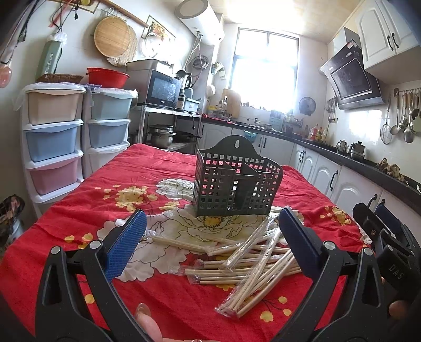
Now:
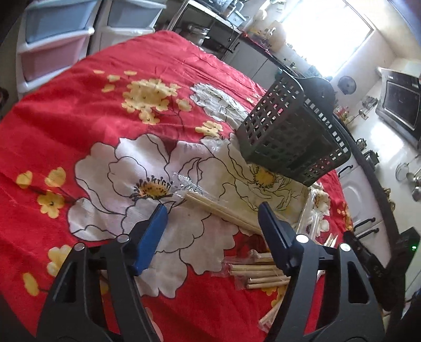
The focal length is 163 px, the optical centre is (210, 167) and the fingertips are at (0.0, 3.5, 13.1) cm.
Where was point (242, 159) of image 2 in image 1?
[190, 215]
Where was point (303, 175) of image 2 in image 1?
[254, 208]
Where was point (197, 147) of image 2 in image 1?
[157, 216]
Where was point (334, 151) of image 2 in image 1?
[263, 178]
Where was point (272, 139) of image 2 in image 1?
[205, 196]
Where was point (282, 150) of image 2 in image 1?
[218, 199]
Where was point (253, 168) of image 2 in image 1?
[200, 218]
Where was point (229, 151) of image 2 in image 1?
[179, 213]
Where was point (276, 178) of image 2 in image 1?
[222, 219]
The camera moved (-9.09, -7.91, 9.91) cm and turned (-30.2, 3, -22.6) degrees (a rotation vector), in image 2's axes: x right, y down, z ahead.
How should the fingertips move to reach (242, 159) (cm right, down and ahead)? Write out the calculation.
Match in image 1: (190, 215)
Lens distortion: small
Without the rotation = (190, 215) rotated by (30.2, -3, 22.6) degrees = (181, 116)
Parallax in x = 181 - 242 = -61 px
Pixels from centre = 181 - 210 = -29 px
Depth = (focal length * move right - pixels from centre * move ahead) / parallax = (163 * (-9.09) - (-29) * 9.91) / (-61) = (-1481.67 - (-287.39)) / (-61) = -1194.28 / (-61) = 19.6 cm
Right of the camera = (x - centre x) * depth / focal length = (242 - 210) * 19.6 / 163 = 3.8 cm
Down from the camera = (y - centre y) * depth / focal length = (159 - 167) * 19.6 / 163 = -1.0 cm
From the fingertips = (right, down, depth) - fingertips = (3.8, -1.0, 19.6) - (0.0, 3.5, 13.1) = (3.8, -4.5, 6.5) cm
If I closed now, would that point be between the fingertips? no
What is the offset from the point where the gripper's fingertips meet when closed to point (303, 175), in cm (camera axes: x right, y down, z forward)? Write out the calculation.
Match in image 1: (254, 208)
Lens distortion: too large to triangulate
Depth by eye ≈ 24.6 cm
Right of the camera ≈ 16.1 cm
Down from the camera ≈ 1.3 cm
From the fingertips = (right, down, depth) - fingertips = (16.1, 1.3, 24.6) - (0.0, 3.5, 13.1) = (16.1, -2.2, 11.5) cm
If I closed now, would that point be between the fingertips? no
